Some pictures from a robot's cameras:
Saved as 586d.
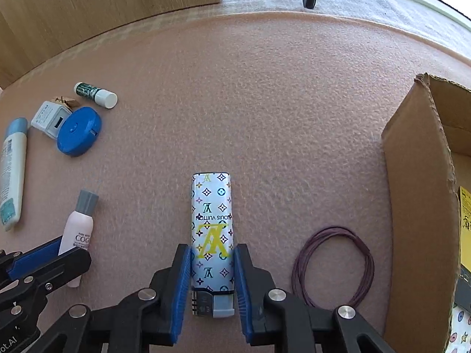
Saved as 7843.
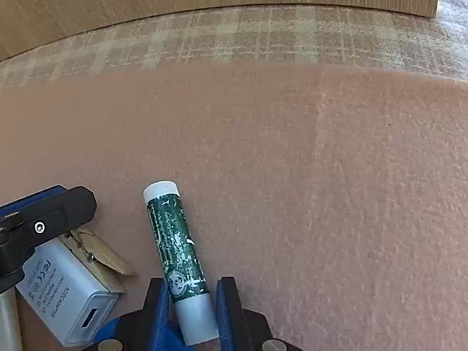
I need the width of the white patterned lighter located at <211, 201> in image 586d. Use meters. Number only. 0.022
